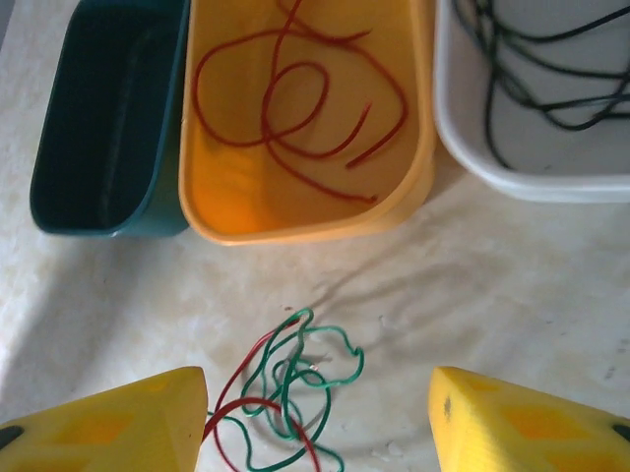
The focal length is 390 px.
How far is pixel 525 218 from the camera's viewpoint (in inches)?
8.53

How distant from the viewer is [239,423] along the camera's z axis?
0.27m

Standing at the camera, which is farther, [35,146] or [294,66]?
[35,146]

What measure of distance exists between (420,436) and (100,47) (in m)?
0.44

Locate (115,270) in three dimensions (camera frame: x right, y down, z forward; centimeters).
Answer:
(-19.0, 2.9, 36.7)

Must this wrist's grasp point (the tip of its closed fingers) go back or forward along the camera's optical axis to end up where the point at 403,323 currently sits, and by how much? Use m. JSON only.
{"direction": "forward", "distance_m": 0.143}

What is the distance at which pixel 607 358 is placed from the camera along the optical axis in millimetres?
188

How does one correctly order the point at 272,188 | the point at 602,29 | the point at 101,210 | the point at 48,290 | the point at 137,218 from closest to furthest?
the point at 602,29 → the point at 137,218 → the point at 272,188 → the point at 101,210 → the point at 48,290

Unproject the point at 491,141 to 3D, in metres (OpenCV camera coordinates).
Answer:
(0.105, -0.059, 0.230)

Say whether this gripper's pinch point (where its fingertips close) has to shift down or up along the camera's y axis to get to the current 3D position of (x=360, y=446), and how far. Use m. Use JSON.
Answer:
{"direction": "down", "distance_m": 0.091}

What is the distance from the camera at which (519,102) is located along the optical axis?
0.744 feet

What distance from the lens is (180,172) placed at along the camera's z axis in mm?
254

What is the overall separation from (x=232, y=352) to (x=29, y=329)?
0.28m

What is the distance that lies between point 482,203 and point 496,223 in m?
0.01

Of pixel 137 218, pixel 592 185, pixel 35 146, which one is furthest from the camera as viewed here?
pixel 35 146

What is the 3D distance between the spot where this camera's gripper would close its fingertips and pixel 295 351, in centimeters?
17.8

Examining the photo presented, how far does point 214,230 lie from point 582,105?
0.22m

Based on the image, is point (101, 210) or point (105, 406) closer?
point (105, 406)

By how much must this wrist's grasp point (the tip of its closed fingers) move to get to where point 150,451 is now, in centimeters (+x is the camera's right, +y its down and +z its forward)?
(-2.8, 0.0, -3.0)

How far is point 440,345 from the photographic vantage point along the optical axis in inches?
8.84

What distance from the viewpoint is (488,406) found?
0.231 feet

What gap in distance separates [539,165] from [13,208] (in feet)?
1.86

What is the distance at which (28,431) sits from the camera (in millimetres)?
63

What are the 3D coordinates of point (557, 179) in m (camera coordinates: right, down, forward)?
(0.099, -0.025, 0.157)

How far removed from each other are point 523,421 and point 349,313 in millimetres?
184

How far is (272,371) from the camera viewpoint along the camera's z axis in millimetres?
271

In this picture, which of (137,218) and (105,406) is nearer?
(105,406)
